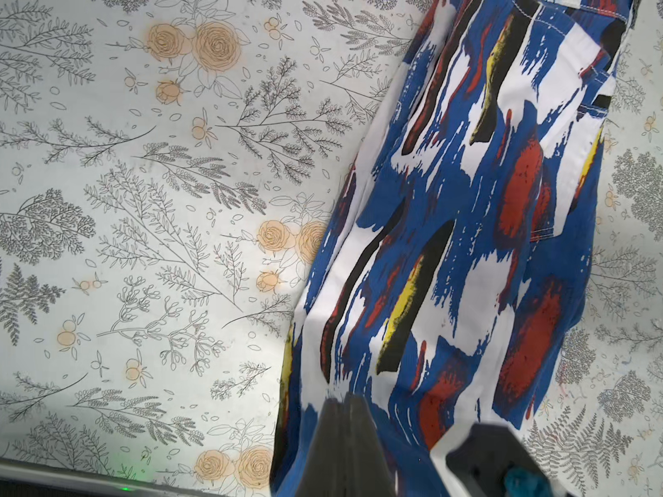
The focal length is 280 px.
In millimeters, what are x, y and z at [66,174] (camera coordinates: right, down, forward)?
(-215, -56, 235)

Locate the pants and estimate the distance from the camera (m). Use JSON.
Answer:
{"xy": [475, 215], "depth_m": 0.273}

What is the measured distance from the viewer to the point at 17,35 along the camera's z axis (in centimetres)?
22.7

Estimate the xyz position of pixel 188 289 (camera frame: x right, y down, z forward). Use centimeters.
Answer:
(-12.6, 3.4, 25.1)

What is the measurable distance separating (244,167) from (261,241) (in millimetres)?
64

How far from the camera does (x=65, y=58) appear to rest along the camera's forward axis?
232 mm

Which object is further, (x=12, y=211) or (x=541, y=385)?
(x=541, y=385)

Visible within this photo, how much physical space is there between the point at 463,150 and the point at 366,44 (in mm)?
131

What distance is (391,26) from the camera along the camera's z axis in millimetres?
267

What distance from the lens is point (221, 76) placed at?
0.248 metres

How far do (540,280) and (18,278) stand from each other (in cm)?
48.4

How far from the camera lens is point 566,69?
278mm

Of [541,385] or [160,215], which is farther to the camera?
[541,385]

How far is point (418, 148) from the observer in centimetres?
26.4

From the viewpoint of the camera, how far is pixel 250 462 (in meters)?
0.263

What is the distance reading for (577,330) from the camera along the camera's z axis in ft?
1.007

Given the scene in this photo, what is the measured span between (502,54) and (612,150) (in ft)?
0.567
